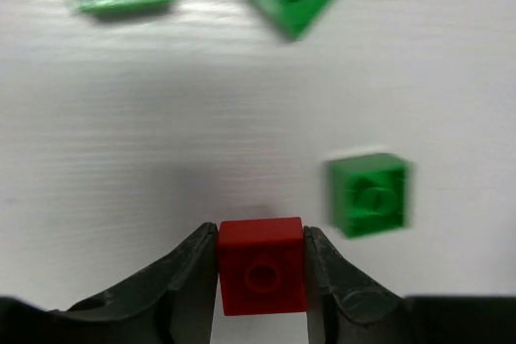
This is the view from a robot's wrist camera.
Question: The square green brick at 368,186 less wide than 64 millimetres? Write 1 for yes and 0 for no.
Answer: 1

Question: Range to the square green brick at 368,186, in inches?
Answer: Around 6.7 inches.

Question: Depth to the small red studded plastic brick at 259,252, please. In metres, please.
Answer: The small red studded plastic brick at 259,252 sits about 0.136 metres away.

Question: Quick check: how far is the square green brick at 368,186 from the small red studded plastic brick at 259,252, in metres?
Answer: Somewhere around 0.062 metres.

